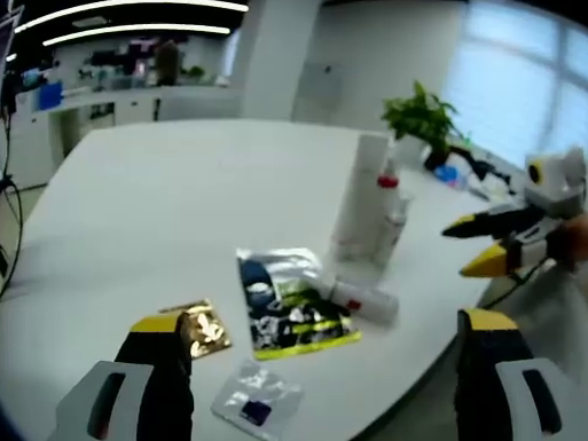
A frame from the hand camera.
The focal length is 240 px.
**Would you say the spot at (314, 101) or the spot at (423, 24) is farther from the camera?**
spot at (314, 101)

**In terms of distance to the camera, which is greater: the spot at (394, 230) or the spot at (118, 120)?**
spot at (118, 120)

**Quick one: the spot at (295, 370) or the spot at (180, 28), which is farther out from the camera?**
spot at (180, 28)

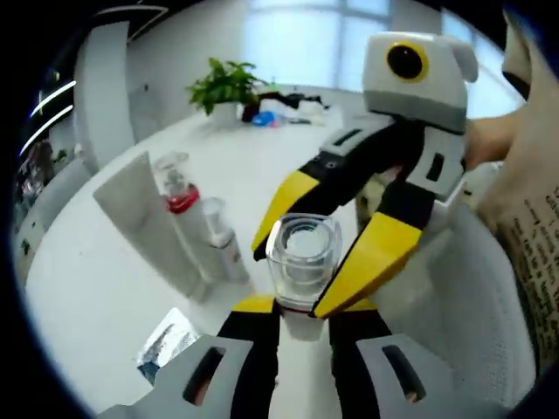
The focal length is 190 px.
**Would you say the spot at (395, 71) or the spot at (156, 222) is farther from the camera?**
spot at (156, 222)

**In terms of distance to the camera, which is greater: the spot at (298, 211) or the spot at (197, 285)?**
spot at (197, 285)

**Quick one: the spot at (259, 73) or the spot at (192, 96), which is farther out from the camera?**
spot at (259, 73)

